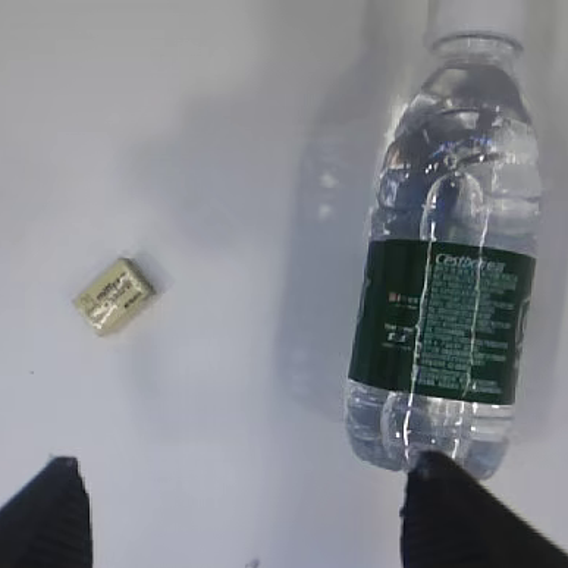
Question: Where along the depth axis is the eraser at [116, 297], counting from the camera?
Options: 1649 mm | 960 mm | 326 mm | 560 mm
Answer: 326 mm

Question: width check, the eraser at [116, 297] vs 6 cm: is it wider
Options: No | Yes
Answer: No

